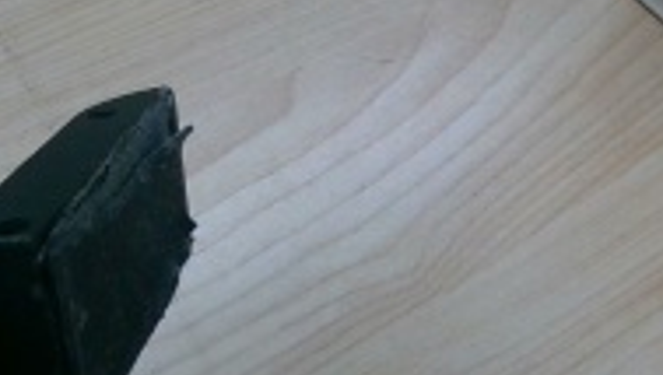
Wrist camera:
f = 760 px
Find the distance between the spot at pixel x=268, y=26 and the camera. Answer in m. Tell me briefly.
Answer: Roughly 0.250 metres.
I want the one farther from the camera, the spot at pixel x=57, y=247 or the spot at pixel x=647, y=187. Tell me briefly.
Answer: Farther: the spot at pixel x=647, y=187
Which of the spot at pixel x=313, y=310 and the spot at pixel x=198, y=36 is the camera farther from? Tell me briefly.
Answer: The spot at pixel x=198, y=36, I'd say.
